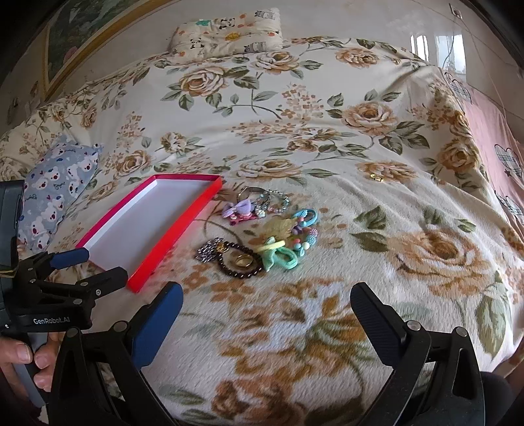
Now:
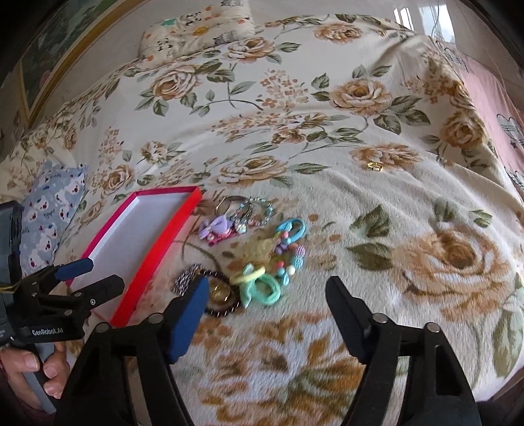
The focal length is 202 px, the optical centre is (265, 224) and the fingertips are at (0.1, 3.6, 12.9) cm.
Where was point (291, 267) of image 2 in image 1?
[306, 243]
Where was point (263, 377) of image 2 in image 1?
[283, 327]
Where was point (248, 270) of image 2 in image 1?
[271, 241]
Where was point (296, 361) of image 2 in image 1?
[312, 313]
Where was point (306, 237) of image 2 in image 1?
[318, 224]
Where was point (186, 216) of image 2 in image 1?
[206, 200]
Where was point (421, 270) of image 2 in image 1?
[411, 255]
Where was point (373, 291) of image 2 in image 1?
[372, 266]
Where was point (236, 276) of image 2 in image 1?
[259, 246]
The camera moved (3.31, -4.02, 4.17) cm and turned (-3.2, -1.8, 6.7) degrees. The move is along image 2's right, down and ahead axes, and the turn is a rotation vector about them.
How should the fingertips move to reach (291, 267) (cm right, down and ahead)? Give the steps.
Same point in image 1: (306, 243)
Lens distortion: small
Without the rotation = (306, 243) rotated by (3.2, 1.8, -6.7) degrees = (314, 226)
Parallax in y = 226 - 267 = -41 px
Pixels from centre = 226 - 224 = 2 px
Depth = (focal length · move down - pixels from centre · move ahead) / parallax = (202 · (-4.02) - 2 · 4.17) / (-41) = (-812.04 - 8.34) / (-41) = -820.38 / (-41) = 20.0 cm
Right of the camera = (x - centre x) · depth / focal length = (291 - 265) · 20.0 / 202 = 2.6 cm
Down from the camera = (y - centre y) · depth / focal length = (267 - 224) · 20.0 / 202 = 4.3 cm
From the fingertips = (right, down, depth) - fingertips = (2.6, 4.3, 20.0) - (0.1, 3.6, 12.9) = (2.5, 0.7, 7.1) cm
Is that point where the fingertips would close? no
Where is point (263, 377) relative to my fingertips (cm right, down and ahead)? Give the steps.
Same point in image 1: (283, 327)
Lens distortion: too large to triangulate
Estimated depth ≈ 12.6 cm
Right of the camera ≈ -0.2 cm
Down from the camera ≈ 12.0 cm
From the fingertips = (right, down, depth) - fingertips = (-0.2, 12.0, 12.6) - (0.1, 3.6, 12.9) = (-0.3, 8.4, -0.3) cm
Is that point where the fingertips would close? no
